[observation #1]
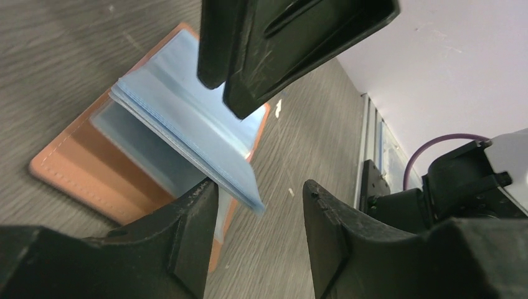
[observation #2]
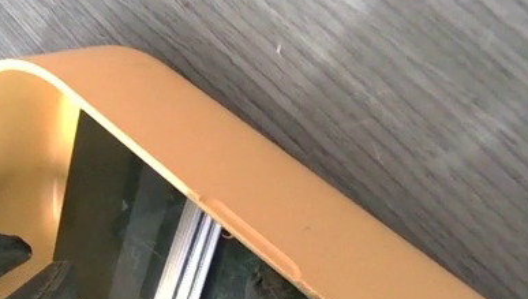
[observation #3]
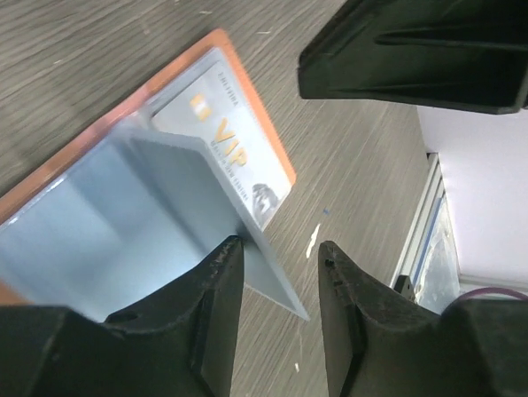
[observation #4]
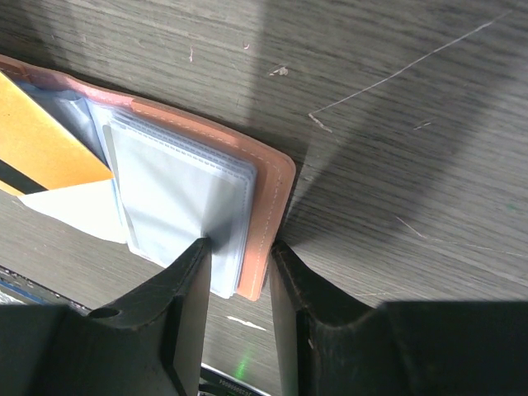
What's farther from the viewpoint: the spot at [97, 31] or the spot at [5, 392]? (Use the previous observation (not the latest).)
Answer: Farther: the spot at [97, 31]
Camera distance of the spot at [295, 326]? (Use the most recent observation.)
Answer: The spot at [295, 326] sits about 6.9 cm away.
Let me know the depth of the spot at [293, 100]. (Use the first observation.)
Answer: About 31.4 cm from the camera.
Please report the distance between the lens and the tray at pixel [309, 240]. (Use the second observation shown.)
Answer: The tray at pixel [309, 240] sits about 12.5 cm away.
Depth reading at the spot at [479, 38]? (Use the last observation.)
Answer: Close to 7.3 cm.
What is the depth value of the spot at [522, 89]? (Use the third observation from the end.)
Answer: Roughly 12.4 cm from the viewpoint.
